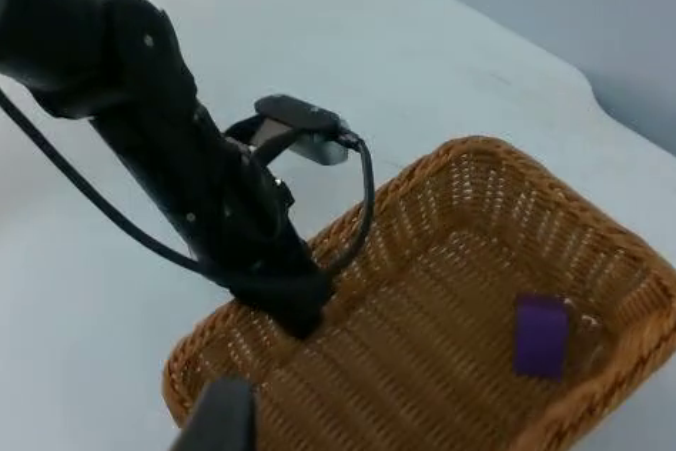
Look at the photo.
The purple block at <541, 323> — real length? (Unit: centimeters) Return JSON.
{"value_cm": 5.3}
